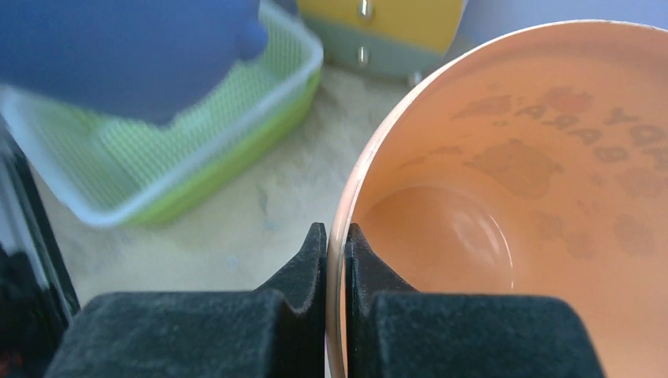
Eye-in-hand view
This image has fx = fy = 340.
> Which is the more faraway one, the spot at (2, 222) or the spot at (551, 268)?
It would be the spot at (2, 222).
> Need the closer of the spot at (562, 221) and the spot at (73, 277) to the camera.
I'd say the spot at (562, 221).
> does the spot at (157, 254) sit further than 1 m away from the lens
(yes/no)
No
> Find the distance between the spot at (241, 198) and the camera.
0.473 m from the camera.
